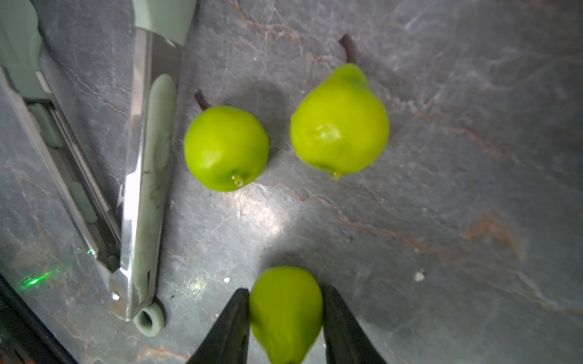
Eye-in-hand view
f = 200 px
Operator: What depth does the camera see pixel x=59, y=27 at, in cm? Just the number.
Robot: 11.5
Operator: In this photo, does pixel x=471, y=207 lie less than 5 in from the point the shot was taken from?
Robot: Yes.
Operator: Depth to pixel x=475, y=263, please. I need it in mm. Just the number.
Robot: 77
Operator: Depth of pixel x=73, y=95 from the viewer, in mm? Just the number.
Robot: 121
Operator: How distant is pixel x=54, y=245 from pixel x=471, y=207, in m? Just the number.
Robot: 0.257
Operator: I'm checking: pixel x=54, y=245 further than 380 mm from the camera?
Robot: No.
